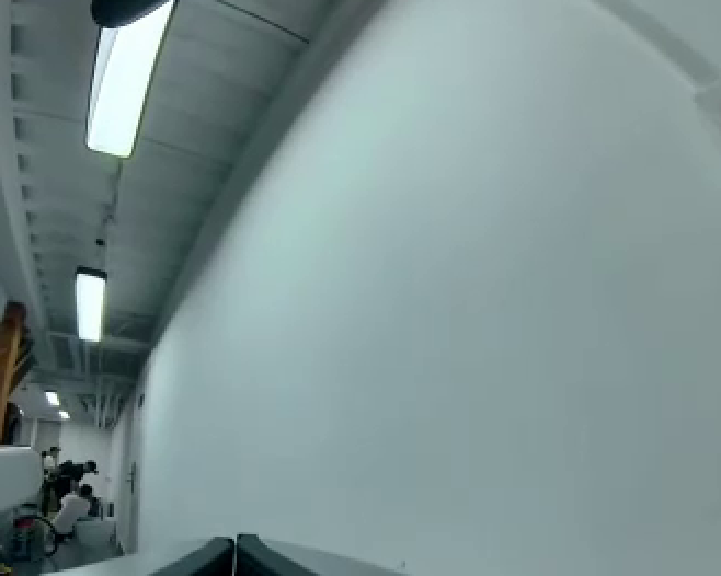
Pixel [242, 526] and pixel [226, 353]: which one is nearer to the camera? pixel [242, 526]
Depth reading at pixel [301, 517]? about 0.543 m
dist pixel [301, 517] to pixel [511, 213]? about 0.618 m
